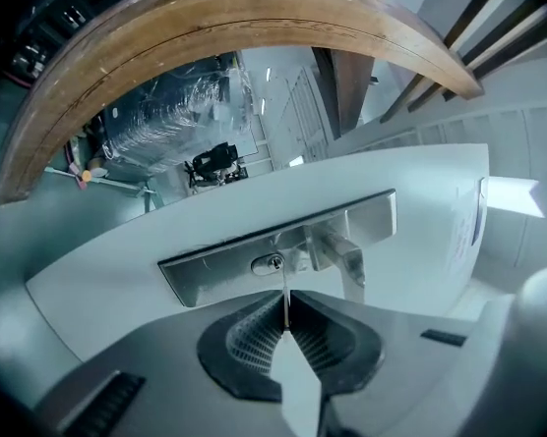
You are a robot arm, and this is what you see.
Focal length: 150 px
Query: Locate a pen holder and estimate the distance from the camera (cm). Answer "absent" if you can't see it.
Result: absent
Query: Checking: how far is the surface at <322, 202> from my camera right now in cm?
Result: 17.7 cm, roughly.
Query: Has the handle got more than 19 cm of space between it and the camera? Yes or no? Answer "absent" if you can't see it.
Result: No
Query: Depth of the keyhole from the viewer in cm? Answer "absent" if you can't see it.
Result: About 17.7 cm from the camera.
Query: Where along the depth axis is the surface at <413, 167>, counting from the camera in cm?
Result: Approximately 18.7 cm.
